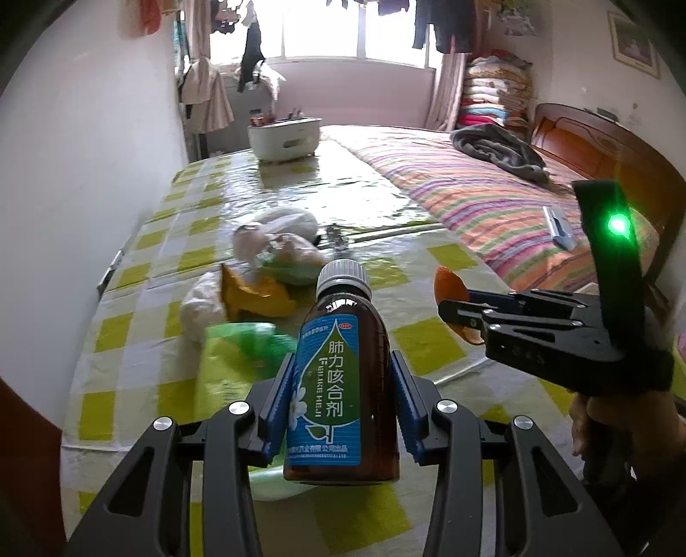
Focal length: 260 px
The brown medicine bottle @ x=343, y=377 and pixel x=407, y=343 differ in depth, and the closer of them is the brown medicine bottle @ x=343, y=377.
Between pixel x=382, y=76 and pixel x=524, y=240, the greater distance from the camera belongs to pixel x=382, y=76.
The picture puts pixel x=298, y=279 at a depth of 26.4 cm.
The actual distance between pixel x=407, y=343 and the brown medicine bottle @ x=343, y=377 is close to 15.8 cm.
As far as I can tell, pixel x=256, y=507 is 12.3 cm from the camera.
Taking depth into account, pixel x=494, y=223 and pixel x=524, y=240 are 6.8 cm apart.
The estimated depth of pixel x=494, y=223 from the camera is 41.6 cm.
